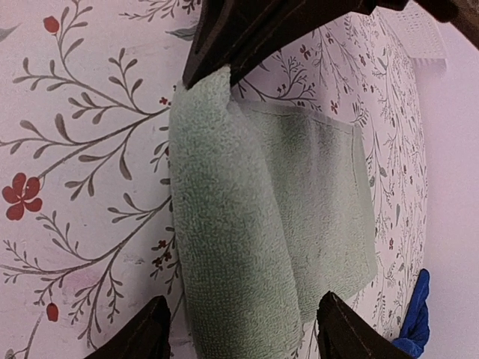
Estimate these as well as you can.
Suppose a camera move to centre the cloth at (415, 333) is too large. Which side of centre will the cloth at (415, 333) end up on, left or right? left
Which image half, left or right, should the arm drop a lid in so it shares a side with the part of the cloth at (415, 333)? right
